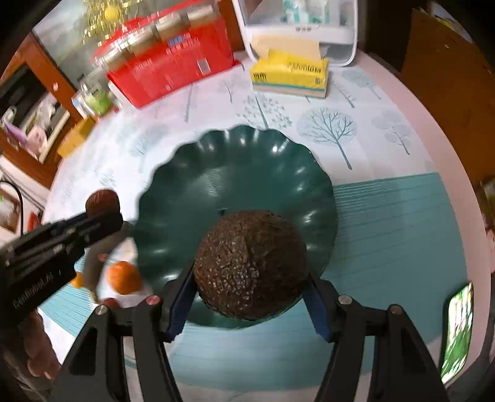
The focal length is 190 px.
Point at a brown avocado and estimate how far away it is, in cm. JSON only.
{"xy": [250, 263], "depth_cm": 7.7}
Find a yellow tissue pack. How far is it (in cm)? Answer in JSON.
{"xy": [284, 73], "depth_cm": 24.9}
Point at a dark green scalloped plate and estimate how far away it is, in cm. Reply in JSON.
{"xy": [239, 168], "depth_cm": 23.6}
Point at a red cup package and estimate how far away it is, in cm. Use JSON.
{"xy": [186, 56], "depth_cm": 29.2}
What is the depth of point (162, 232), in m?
0.22
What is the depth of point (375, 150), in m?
0.21
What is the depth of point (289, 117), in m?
0.26
